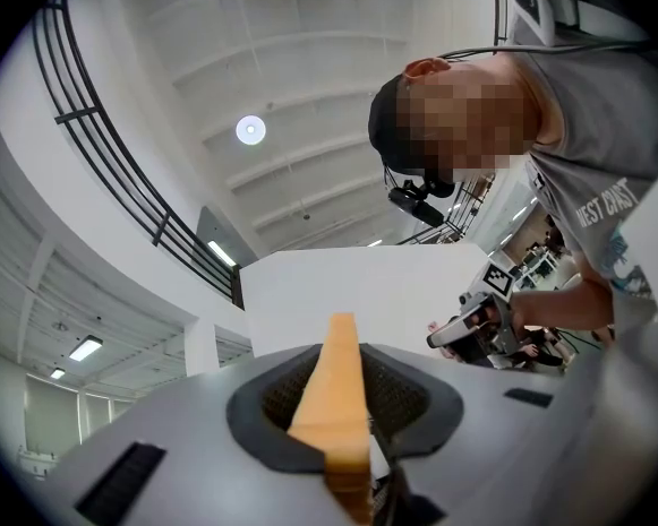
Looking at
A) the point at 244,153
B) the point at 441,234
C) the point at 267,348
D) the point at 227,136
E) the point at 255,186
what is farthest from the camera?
the point at 441,234

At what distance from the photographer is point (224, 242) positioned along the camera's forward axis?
5.029 metres

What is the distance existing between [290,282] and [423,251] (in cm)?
215.2

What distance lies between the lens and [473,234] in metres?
3.791

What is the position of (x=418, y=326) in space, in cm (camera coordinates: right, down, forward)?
(113.2, 81.2, 193.7)

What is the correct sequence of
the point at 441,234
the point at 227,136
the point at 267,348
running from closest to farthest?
the point at 267,348 → the point at 227,136 → the point at 441,234

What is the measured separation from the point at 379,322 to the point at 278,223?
14.869 ft

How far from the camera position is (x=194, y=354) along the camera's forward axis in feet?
4.013

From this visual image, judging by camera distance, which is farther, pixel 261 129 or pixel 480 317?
pixel 261 129

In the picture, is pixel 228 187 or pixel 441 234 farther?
pixel 441 234

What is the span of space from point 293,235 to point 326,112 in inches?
156.89

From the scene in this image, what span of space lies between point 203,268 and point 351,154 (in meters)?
4.887

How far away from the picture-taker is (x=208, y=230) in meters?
4.463

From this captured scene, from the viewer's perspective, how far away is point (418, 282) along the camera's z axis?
2.247m

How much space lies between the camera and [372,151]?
476.0 centimetres

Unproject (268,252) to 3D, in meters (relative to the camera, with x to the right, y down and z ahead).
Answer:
(-2.102, -0.356, 5.806)

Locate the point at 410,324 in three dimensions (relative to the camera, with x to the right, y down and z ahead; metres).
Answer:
(1.034, 0.784, 1.971)

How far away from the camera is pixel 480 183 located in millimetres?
3303

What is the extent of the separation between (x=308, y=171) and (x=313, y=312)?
13.363 feet

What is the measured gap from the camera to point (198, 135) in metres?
2.747

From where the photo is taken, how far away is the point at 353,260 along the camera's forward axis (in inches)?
103.23

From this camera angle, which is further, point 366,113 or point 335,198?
point 335,198

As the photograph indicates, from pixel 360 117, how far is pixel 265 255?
4.969m
